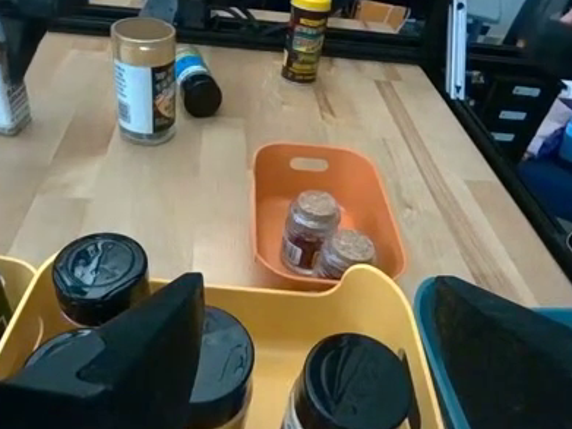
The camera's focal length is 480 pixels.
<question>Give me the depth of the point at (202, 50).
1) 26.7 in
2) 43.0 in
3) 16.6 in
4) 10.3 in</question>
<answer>1</answer>
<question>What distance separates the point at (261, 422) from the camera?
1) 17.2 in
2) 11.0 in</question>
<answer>2</answer>
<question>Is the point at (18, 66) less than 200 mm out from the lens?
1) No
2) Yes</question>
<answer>1</answer>
